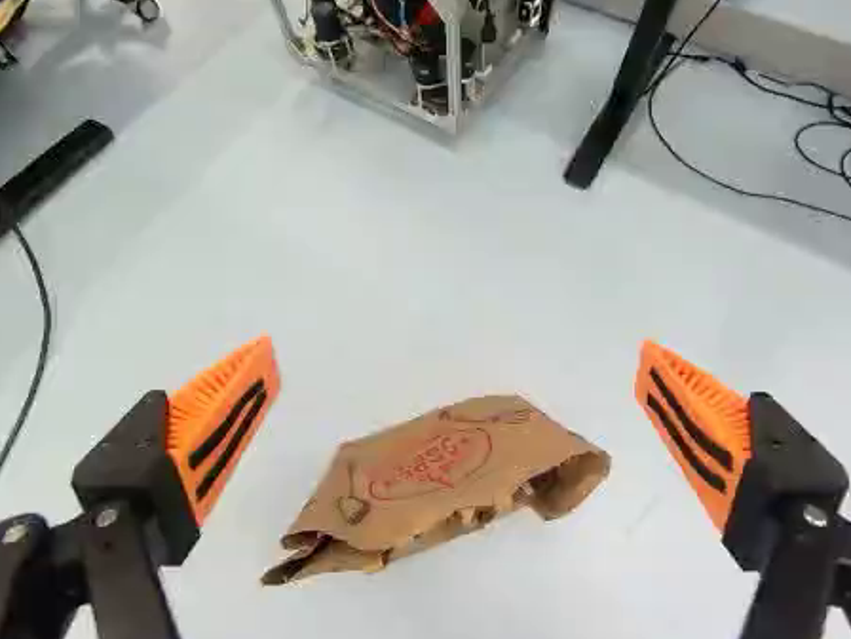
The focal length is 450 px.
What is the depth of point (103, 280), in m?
0.951
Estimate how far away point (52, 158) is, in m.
1.048
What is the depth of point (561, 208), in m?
1.019
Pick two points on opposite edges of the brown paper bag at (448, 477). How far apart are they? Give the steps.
Real size ~ 33.8 cm
Edge pixels: (293, 523), (581, 438)
Apparent size = sqrt((581 - 293)**2 + (523 - 438)**2) = 300 px
